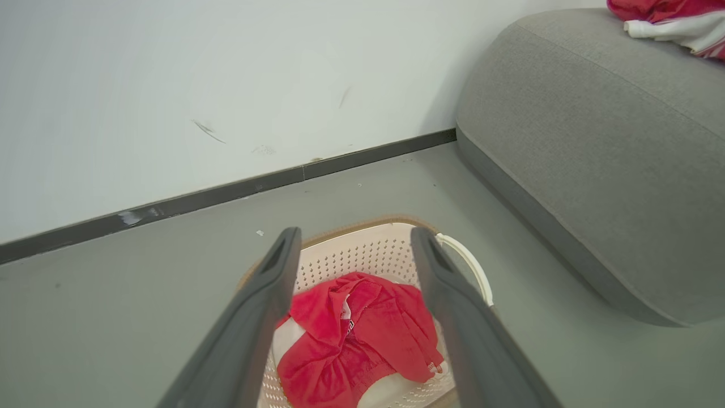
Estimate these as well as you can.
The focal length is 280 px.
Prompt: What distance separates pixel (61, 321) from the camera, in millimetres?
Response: 423

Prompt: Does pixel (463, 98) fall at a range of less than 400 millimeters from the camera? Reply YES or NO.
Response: NO

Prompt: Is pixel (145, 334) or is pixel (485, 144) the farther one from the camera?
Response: pixel (485, 144)

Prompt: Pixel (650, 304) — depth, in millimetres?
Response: 378

